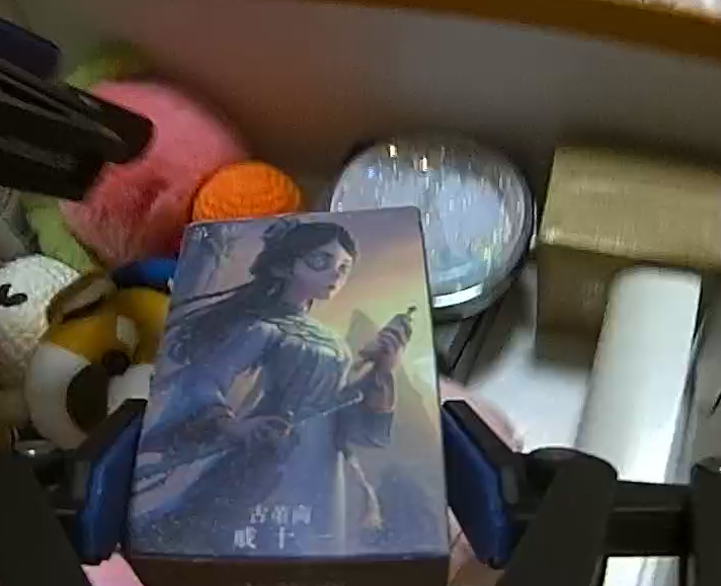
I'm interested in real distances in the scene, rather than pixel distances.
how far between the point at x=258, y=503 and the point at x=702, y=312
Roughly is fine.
around 153 millimetres
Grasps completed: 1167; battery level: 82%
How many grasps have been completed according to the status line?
1167 grasps
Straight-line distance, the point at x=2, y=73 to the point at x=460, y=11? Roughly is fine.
around 132 millimetres
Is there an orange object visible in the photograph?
Yes, there is.
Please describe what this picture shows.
A gripper with blue-padded jaws holds an illustrated box depicting a dark-haired figure in a long garment, with plush toys, a round clear-topped object, a cardboard-coloured box and a white cylindrical object behind it.
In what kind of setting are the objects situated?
A cluttered storage space
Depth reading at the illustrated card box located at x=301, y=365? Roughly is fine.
around 123 millimetres
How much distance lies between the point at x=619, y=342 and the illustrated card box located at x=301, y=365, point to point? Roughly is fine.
around 115 millimetres
